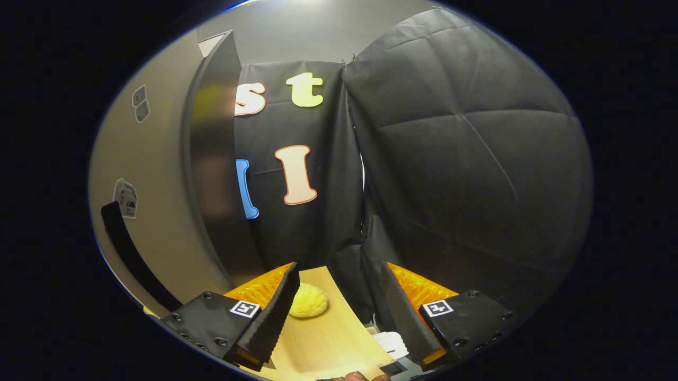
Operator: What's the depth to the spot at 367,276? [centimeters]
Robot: 85.2
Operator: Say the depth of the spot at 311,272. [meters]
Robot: 0.765
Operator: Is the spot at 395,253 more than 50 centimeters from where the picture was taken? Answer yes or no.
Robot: yes
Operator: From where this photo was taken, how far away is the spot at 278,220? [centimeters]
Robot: 73.3
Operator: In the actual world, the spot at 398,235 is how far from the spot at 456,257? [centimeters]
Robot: 32.2
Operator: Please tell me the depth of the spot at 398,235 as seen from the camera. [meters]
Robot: 0.682
